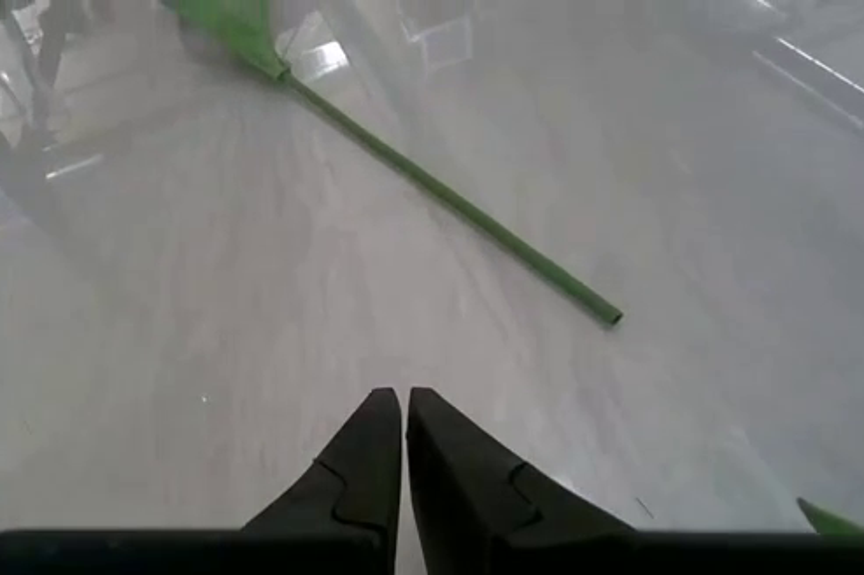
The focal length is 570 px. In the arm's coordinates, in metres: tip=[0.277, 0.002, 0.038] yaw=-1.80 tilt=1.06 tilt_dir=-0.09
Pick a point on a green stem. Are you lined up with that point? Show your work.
Green stem: at (531, 256)
Spot straight below the gripper: (433, 493)
Gap right in the picture ≈ 0.036 m
Gap up in the picture ≈ 0.069 m
Picture right, in the arm's axes = (cos(yaw), sin(yaw)) = (cos(-1.80), sin(-1.80)) = (-0.227, -0.974)
Picture up, in the arm's axes = (-sin(yaw), cos(yaw)) = (0.974, -0.227)
Move = gap right · picture right + gap up · picture up = 0.036 · (-0.227, -0.974) + 0.069 · (0.974, -0.227) = (0.059, -0.051) m
Target = tip + move = (0.277, 0.002) + (0.059, -0.051) = (0.336, -0.049) m
Distance to move = √(0.059² + (-0.051)²) = 0.078 m
Lined up (within 0.02 m)? 0.078 ≥ 0.02, so no
